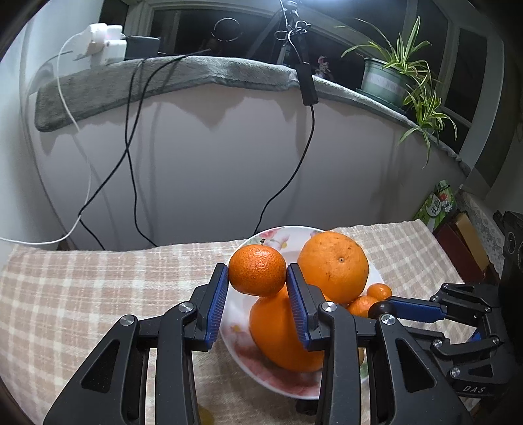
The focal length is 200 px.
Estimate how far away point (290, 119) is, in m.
0.299
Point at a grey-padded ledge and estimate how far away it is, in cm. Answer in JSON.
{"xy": [183, 76], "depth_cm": 20.4}
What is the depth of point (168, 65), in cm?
18.8
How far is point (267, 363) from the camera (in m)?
0.122
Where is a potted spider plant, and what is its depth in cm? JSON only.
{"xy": [397, 76], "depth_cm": 29.8}
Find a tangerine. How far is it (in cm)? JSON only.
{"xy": [257, 270], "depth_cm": 11.0}
